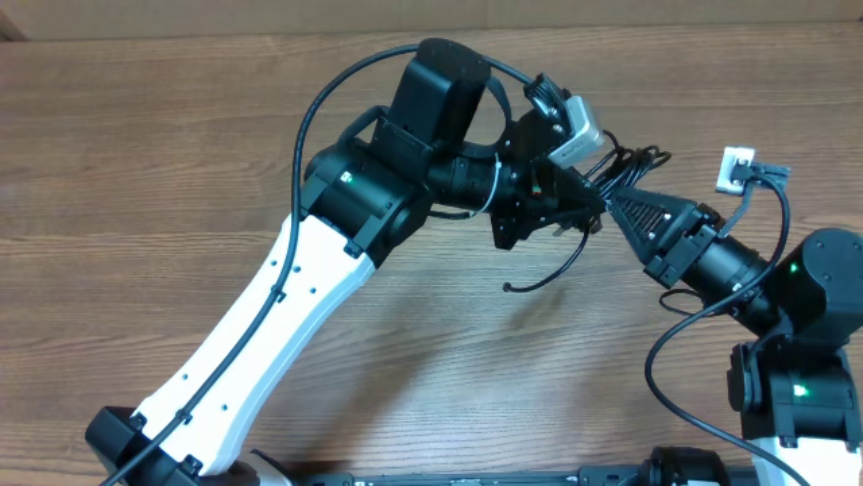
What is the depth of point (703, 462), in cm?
68.9
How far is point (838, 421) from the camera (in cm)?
46.5
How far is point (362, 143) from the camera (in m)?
0.476
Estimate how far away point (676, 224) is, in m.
0.542
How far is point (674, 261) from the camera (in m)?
0.539
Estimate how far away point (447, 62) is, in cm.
43.9
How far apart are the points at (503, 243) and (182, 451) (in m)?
0.285
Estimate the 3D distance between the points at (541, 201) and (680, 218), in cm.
14.3
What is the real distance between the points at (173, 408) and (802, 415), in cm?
45.4
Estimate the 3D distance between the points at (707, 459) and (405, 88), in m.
0.548
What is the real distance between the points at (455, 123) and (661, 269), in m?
0.225
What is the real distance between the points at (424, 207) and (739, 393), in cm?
29.6
